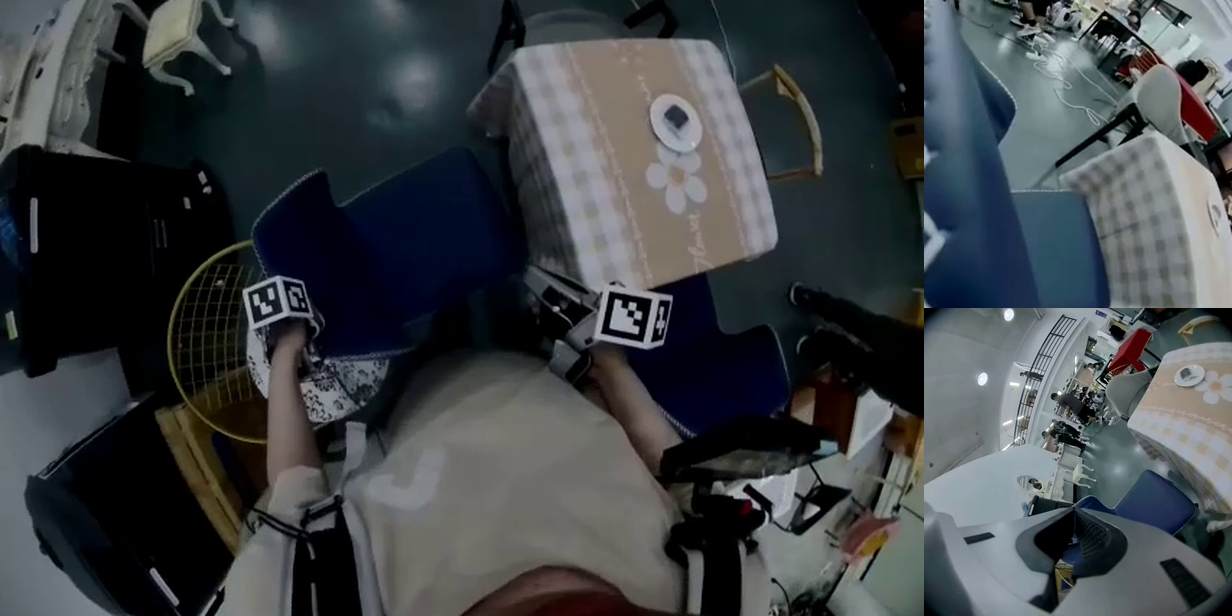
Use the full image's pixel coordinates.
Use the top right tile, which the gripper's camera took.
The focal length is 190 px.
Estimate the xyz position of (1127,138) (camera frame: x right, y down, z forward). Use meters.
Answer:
(0.194, -0.064, 0.820)

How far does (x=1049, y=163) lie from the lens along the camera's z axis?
1.25 m

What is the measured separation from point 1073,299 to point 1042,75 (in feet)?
6.17

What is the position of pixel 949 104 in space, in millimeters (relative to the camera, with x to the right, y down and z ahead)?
(-42, -21, 58)

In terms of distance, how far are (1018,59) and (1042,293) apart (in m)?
2.03

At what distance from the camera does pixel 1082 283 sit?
0.45 meters

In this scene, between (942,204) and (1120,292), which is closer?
(942,204)

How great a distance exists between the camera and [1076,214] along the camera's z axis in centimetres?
57.1

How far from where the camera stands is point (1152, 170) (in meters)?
0.63

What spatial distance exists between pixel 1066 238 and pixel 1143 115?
556 millimetres

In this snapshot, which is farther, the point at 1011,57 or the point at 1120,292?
the point at 1011,57

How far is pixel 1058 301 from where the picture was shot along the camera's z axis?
382 millimetres

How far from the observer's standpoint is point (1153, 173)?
0.62 meters

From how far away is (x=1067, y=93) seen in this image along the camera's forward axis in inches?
75.91

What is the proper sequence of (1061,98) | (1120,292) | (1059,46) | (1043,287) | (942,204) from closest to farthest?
(942,204) < (1043,287) < (1120,292) < (1061,98) < (1059,46)

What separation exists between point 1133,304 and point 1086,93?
1984 millimetres

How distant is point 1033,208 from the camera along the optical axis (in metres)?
0.49
